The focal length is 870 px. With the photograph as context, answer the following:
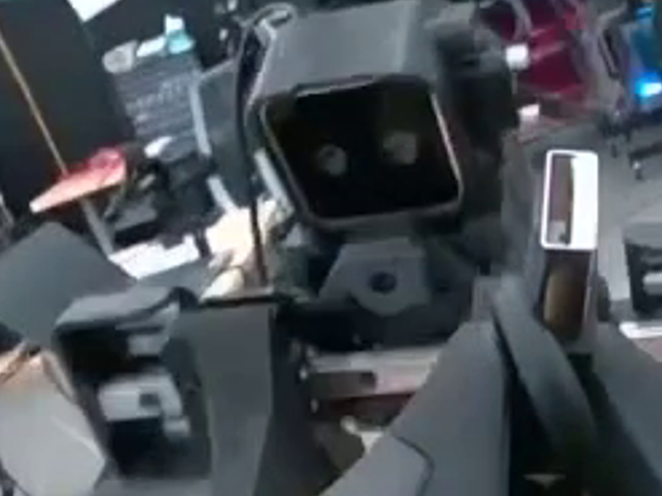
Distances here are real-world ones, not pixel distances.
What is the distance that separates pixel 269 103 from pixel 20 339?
6.285ft

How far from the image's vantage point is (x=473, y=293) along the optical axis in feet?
0.699

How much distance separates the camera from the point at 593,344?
0.309 ft

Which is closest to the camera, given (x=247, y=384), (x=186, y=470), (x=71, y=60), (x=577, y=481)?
(x=577, y=481)

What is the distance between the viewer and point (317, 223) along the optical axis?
22.8 cm

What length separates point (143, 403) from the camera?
24.7 cm

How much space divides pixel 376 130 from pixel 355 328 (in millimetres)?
52

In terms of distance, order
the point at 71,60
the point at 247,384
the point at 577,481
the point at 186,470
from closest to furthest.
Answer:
the point at 577,481 < the point at 247,384 < the point at 186,470 < the point at 71,60

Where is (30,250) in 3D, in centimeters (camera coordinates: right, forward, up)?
(-65.4, 204.8, -0.4)

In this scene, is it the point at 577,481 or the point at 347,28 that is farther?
the point at 347,28

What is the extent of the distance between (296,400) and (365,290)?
3.2 centimetres

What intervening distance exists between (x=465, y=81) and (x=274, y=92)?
4.5cm

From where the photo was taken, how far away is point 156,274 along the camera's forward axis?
228.5cm

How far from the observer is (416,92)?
0.199 meters

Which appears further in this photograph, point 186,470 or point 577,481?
point 186,470

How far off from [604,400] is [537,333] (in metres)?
0.015

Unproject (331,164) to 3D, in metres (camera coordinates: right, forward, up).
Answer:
(0.001, 0.217, 0.021)

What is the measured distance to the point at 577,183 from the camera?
93 mm

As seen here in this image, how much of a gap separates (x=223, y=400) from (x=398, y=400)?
0.151 feet

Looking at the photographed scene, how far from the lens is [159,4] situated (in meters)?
4.192

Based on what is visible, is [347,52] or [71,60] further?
[71,60]

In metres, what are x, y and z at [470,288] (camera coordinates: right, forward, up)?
(0.035, 0.216, -0.010)

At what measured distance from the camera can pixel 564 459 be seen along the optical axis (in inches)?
3.47
